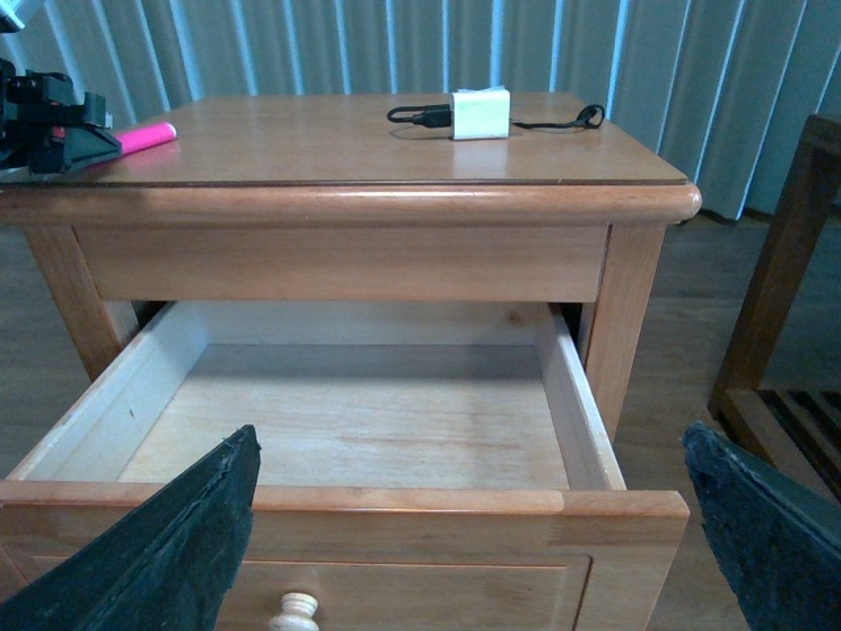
the drawer near 327,500 depth along approach from the gripper tips = 90 mm.
left/right shift for the drawer near 327,500 = 51 mm to the left.
